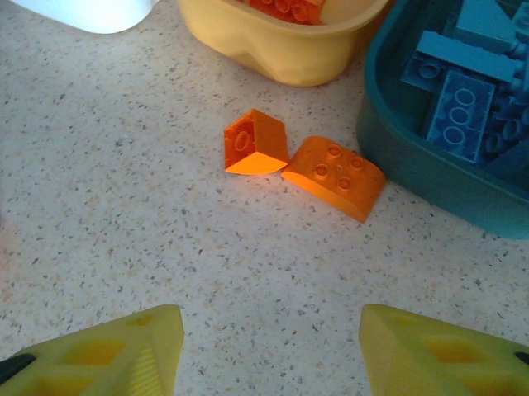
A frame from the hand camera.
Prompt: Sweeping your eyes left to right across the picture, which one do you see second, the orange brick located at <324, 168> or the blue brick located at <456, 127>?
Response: the blue brick

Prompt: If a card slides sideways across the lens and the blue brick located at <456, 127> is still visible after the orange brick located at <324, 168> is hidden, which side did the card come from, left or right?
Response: left

